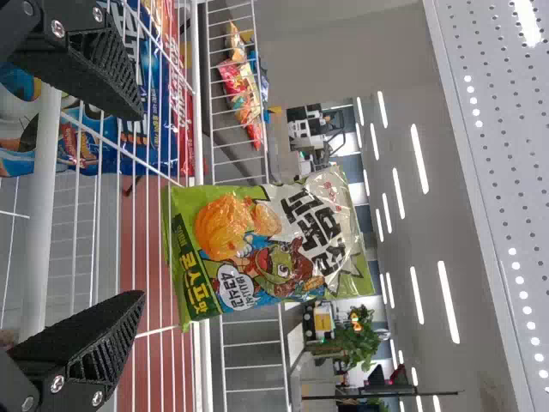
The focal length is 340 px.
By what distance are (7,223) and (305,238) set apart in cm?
42.9

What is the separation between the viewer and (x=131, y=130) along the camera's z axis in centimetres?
42.3

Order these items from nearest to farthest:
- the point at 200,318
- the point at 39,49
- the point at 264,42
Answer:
the point at 39,49
the point at 200,318
the point at 264,42

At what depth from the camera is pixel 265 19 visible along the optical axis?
6.000 ft

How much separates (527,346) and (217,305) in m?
0.34

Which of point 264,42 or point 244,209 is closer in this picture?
point 244,209

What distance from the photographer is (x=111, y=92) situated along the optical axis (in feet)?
0.41

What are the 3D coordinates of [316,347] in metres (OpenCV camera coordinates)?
(0.785, 2.985, 7.010)

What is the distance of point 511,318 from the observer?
0.38 m

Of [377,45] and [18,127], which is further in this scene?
[377,45]

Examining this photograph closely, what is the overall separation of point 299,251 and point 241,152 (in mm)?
1102

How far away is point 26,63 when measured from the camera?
0.340ft

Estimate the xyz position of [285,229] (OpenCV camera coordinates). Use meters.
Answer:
(0.008, 0.029, 0.390)

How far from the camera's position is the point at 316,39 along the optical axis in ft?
6.09

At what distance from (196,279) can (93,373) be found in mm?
240

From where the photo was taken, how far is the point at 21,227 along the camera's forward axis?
49.5 centimetres

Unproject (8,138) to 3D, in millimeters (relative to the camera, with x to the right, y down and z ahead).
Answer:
(-316, -77, 392)

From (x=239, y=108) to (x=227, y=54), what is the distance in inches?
10.74

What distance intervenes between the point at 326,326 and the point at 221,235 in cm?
742.3

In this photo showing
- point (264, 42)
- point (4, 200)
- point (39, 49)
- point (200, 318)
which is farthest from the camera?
point (264, 42)

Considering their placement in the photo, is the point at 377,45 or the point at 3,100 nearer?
the point at 3,100

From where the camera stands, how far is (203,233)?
0.37m

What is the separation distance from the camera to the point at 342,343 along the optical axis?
275.44 inches
